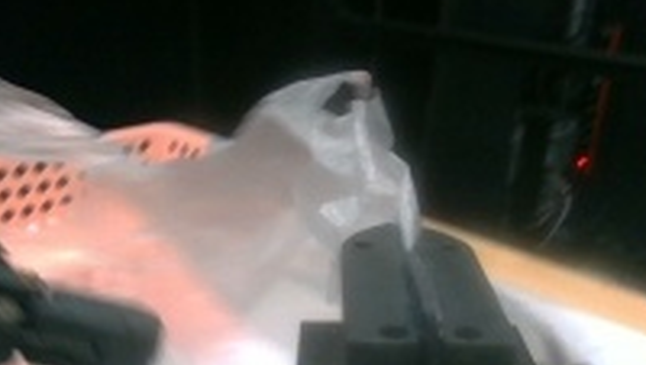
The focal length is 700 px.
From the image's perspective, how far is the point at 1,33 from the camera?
1.186 meters

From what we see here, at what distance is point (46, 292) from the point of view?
0.756ft

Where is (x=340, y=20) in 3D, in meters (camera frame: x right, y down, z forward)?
(0.039, -0.330, 1.504)

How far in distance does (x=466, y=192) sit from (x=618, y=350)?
1.298 meters

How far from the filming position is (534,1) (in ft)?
5.508

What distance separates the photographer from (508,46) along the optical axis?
3.918 ft

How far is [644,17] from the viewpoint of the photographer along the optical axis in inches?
73.64

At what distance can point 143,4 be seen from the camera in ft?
4.623

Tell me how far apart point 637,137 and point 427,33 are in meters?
0.886

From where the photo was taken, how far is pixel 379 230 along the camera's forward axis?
0.123 meters

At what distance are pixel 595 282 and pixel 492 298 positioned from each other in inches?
19.17

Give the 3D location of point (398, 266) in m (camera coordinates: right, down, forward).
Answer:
(0.011, 0.012, 0.101)

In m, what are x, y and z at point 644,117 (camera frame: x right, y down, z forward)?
(0.850, -0.168, 1.856)

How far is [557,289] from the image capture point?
51.6cm

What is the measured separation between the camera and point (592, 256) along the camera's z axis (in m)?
1.973

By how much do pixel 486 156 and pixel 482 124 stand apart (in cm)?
8.3

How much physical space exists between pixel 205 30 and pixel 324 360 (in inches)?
60.48
